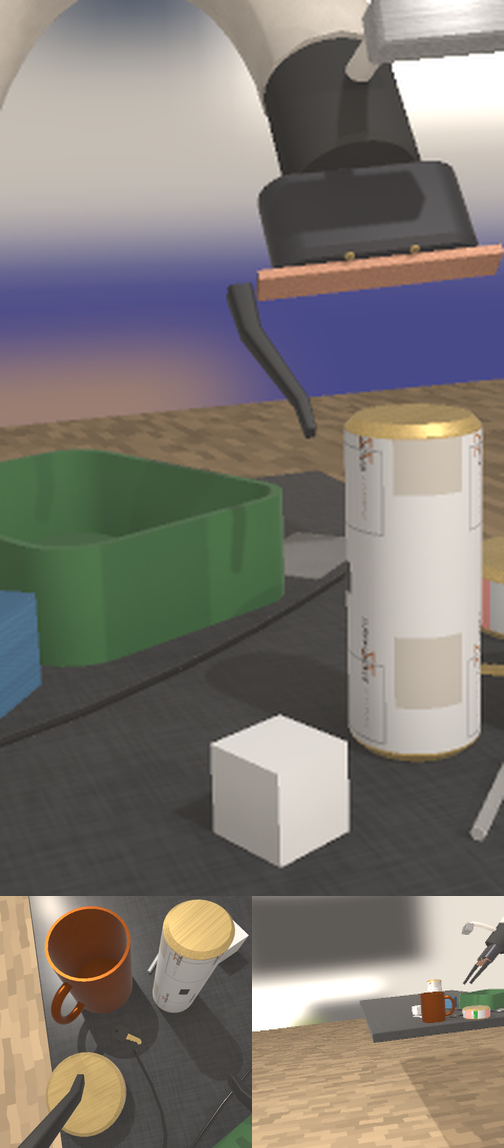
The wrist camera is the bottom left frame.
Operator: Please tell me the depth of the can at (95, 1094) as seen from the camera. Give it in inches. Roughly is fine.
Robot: 9in
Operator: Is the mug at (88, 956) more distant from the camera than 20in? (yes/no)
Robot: no
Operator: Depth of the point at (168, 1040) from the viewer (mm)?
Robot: 280mm
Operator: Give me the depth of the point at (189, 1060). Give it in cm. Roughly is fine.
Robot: 27cm
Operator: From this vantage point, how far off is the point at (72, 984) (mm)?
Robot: 215mm
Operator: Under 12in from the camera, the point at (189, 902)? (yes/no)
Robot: yes
